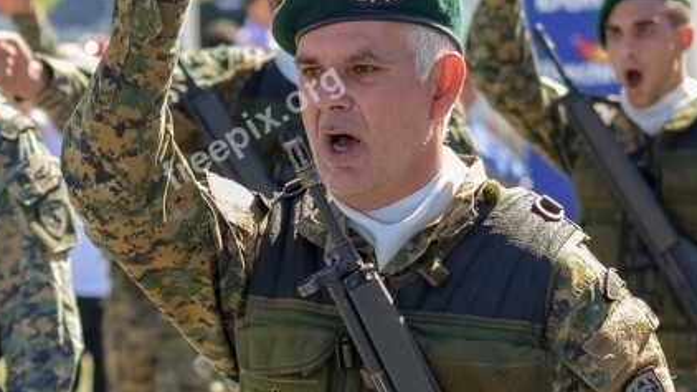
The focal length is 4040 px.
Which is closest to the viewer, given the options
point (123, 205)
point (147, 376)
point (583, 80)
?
point (123, 205)

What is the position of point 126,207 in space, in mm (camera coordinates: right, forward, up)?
(-353, 6418, -18)

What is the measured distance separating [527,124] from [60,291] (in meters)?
3.39

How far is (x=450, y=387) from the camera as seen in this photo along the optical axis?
6469 millimetres

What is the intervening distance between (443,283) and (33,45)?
882 centimetres

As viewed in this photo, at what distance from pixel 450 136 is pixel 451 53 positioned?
420cm

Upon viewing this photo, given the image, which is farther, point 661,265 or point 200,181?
point 661,265

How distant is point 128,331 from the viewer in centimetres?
1554

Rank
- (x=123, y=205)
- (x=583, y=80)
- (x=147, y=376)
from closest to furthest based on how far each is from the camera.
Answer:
(x=123, y=205) → (x=147, y=376) → (x=583, y=80)

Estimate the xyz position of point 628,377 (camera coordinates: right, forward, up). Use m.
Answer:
(0.44, 6.40, -0.29)

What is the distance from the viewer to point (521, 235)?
6598 millimetres

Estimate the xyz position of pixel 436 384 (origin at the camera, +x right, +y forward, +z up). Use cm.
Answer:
(14, 642, -30)

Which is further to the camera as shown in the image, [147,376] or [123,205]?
[147,376]

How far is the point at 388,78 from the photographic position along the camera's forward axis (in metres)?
6.49

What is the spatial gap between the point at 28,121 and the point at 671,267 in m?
2.80

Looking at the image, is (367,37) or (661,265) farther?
(661,265)

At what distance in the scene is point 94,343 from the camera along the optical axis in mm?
17270

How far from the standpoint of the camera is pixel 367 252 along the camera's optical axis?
668cm

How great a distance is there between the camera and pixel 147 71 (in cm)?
626

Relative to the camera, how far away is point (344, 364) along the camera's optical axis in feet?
21.7

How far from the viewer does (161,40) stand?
245 inches

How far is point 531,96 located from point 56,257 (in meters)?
3.17

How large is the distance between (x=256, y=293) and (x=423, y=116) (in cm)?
43
